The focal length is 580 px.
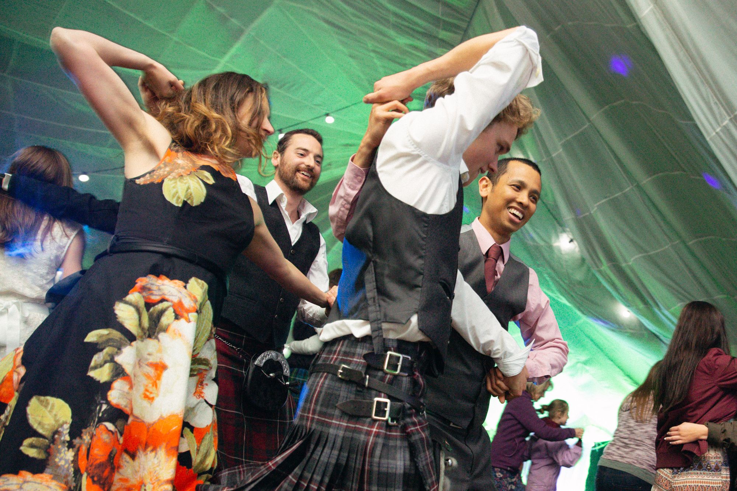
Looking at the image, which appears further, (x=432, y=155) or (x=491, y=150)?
(x=491, y=150)

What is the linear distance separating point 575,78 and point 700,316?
5.02 feet

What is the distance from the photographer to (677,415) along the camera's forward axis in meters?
2.80

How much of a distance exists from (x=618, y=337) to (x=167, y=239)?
597cm

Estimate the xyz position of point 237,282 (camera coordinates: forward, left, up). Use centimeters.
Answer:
(213, 48, -14)

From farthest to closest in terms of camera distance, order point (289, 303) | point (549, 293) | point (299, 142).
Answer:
1. point (549, 293)
2. point (299, 142)
3. point (289, 303)

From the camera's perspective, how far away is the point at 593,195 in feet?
13.4

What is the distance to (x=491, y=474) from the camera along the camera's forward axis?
184 cm

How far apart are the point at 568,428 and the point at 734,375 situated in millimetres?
2011

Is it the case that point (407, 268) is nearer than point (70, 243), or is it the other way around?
point (407, 268)

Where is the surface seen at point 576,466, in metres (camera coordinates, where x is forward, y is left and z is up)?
(8.66, -3.08, -3.28)

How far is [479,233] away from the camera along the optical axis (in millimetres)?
2078

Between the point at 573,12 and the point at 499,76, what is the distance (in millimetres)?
2291

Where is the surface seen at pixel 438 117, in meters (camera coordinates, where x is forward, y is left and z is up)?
(1.14, -0.14, 0.25)

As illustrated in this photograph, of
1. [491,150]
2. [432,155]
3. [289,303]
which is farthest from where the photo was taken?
[289,303]

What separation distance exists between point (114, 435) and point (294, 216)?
1.57 meters

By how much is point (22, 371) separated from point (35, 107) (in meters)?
4.85

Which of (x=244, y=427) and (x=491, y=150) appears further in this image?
(x=244, y=427)

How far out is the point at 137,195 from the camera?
1.32m

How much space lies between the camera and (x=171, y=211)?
131 centimetres

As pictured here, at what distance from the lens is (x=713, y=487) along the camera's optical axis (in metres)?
2.50

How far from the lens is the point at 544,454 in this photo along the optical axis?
4.50 m

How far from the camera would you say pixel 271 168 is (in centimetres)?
626
